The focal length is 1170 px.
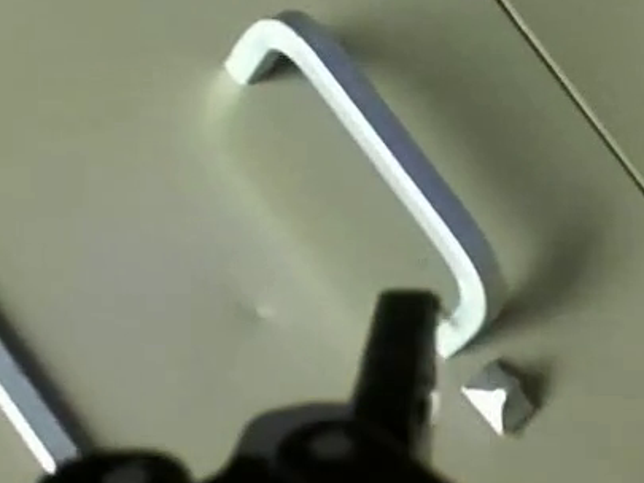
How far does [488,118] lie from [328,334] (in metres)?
0.096

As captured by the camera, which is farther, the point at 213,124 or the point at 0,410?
the point at 213,124

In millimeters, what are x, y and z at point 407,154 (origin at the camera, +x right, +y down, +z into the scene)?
(21, -21, 282)

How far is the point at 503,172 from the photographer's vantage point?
33.6 centimetres

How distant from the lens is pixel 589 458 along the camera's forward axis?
0.302 metres

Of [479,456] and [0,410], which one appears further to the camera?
[479,456]

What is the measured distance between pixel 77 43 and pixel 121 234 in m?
0.052

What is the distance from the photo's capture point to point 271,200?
29.7 cm

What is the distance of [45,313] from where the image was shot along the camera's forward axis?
262 mm

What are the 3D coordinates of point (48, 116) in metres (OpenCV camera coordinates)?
(-0.062, -0.029, 0.284)

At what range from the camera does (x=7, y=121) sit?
279mm

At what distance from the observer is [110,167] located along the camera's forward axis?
0.933ft

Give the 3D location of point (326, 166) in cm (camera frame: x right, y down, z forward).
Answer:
(0.2, -2.0, 30.8)

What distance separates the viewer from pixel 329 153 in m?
0.310

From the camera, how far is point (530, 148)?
34.5 cm

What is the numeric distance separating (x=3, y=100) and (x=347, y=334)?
0.096 metres

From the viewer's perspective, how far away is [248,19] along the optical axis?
1.055 feet

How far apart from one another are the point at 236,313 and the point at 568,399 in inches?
3.71

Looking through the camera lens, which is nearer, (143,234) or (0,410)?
(0,410)

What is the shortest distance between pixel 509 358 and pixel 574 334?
2.5 centimetres
